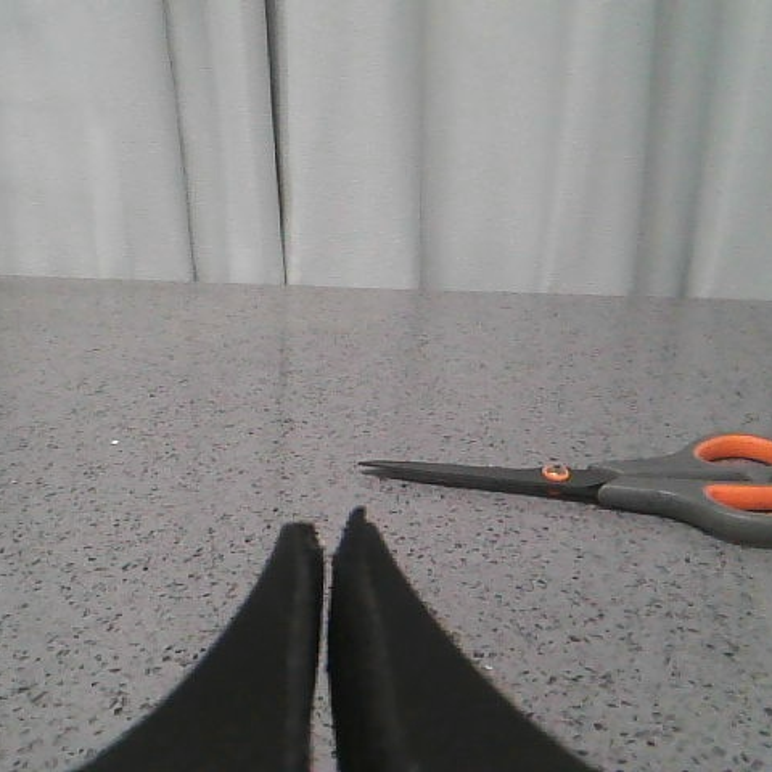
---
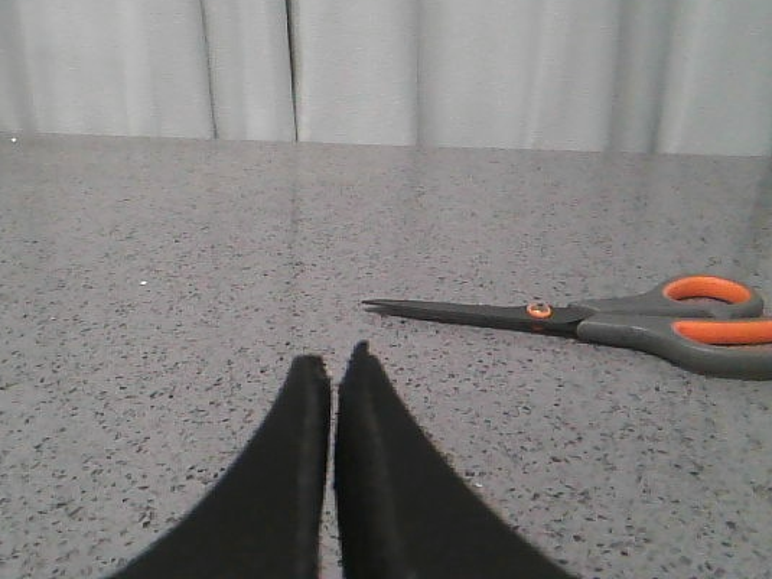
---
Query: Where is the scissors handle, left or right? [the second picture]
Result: right
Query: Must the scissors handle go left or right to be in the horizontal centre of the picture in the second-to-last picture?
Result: left
